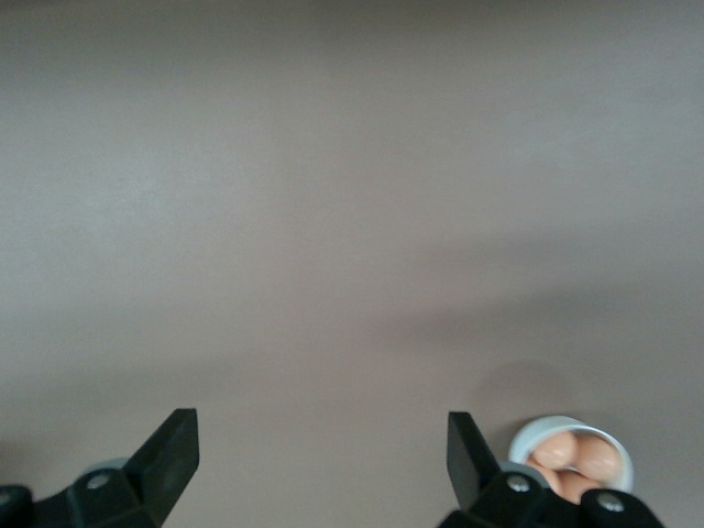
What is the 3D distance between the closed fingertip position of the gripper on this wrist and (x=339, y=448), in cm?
34.7

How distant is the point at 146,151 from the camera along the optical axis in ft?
1.418

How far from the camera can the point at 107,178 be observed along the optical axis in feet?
1.430

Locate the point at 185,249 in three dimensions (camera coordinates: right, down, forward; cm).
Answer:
(-17.8, -1.7, 44.6)

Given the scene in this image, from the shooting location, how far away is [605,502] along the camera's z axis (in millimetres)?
95

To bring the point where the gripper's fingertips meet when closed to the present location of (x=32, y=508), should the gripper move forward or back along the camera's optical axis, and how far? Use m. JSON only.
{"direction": "back", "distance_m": 0.062}

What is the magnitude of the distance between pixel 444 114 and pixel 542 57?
11.2 centimetres

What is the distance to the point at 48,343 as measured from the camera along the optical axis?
1.510ft

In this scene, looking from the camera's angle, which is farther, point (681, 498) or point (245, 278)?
point (681, 498)

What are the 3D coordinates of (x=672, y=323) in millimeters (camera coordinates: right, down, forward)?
(347, 64, 460)

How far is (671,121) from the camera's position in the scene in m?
0.431

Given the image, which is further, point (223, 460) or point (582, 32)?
point (223, 460)

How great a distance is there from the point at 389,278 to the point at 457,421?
1.037 ft

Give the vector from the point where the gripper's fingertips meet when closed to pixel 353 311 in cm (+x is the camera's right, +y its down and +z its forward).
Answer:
(1.0, -1.0, 29.2)

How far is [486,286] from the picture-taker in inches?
17.84

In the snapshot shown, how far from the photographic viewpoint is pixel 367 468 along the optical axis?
0.481 m

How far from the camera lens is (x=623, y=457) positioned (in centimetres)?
44.0

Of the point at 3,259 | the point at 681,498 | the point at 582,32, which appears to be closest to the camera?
the point at 582,32

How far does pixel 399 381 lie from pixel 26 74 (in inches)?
19.51

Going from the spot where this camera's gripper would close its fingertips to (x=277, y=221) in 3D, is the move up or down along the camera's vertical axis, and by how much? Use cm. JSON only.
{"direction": "up", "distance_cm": 10.6}

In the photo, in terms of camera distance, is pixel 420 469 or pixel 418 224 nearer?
pixel 418 224

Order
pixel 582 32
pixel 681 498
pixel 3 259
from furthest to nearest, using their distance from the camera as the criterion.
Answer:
pixel 681 498, pixel 3 259, pixel 582 32

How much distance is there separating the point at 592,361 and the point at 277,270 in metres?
0.357

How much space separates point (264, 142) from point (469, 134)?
0.682ft

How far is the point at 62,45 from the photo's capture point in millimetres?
419

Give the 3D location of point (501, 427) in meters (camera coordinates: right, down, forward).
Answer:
(0.164, 0.181, 0.475)

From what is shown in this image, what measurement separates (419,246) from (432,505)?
30.0cm
